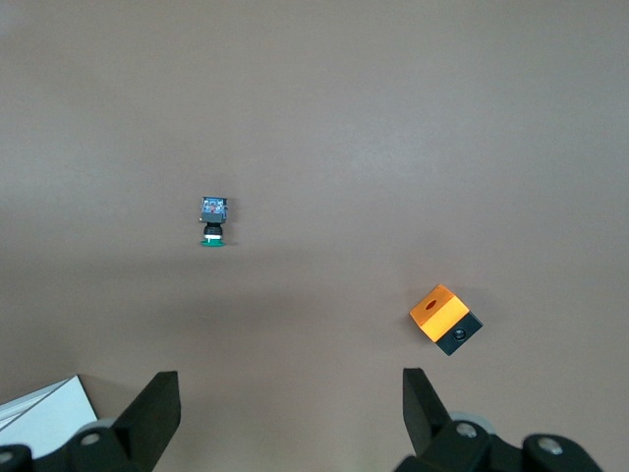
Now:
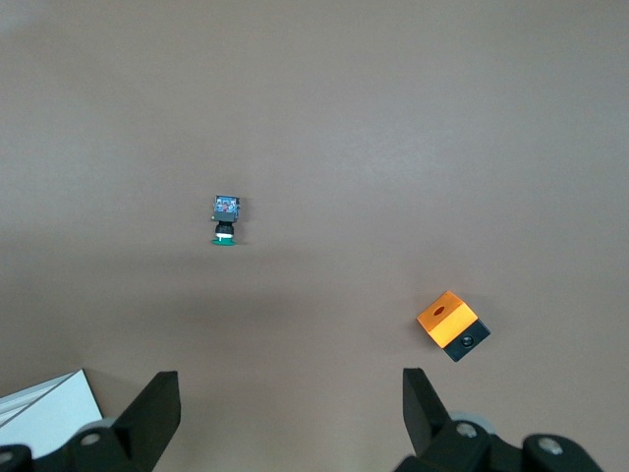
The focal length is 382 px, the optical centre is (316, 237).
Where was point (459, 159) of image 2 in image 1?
[446, 152]
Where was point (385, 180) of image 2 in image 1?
[372, 175]
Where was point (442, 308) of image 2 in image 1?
[434, 301]
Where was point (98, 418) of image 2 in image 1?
[96, 420]
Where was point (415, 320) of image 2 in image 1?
[407, 314]
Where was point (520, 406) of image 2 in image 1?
[517, 398]
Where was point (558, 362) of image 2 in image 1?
[553, 352]
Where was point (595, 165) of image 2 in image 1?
[583, 153]
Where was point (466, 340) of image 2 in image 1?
[458, 333]
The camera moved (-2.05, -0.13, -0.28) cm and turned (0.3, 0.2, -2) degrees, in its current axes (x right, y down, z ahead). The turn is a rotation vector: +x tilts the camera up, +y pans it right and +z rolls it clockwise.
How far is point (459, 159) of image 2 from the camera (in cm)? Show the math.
Same point in image 1: (446, 152)
Lens distortion: small
Corrected for the turn = (446, 152) rotated by (-0.3, -0.2, 2) degrees = (447, 159)
Disparity in x = 447 - 459 = -12 px
Pixels from centre = 447 - 316 = 131 px
Depth = (focal length · move right - pixels from centre · move ahead) / disparity = (382 · (-2.05) - 131 · (-0.28)) / (-12) = (-783.1 - (-36.68)) / (-12) = -746.42 / (-12) = 62.2 cm
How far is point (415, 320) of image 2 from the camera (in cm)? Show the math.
Same point in image 1: (407, 314)
Lens distortion: small
Corrected for the turn = (407, 314) rotated by (-0.3, -0.2, 2) degrees = (403, 319)
Disparity in x = 403 - 415 = -12 px
Pixels from centre = 403 - 316 = 87 px
Depth = (focal length · move right - pixels from centre · move ahead) / disparity = (382 · (-2.05) - 87 · (-0.28)) / (-12) = (-783.1 - (-24.36)) / (-12) = -758.74 / (-12) = 63.2 cm
